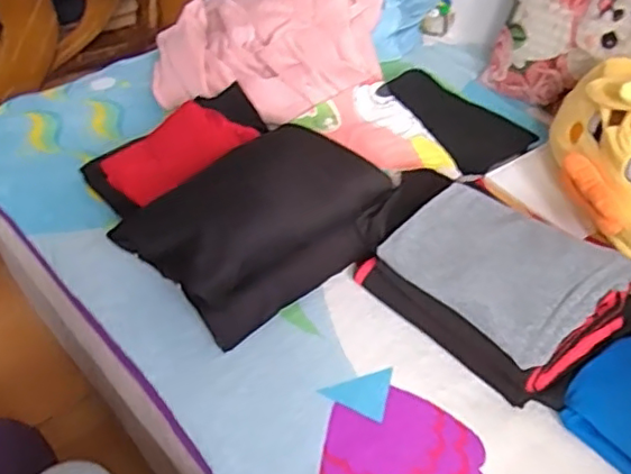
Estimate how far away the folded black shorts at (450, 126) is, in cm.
108.8
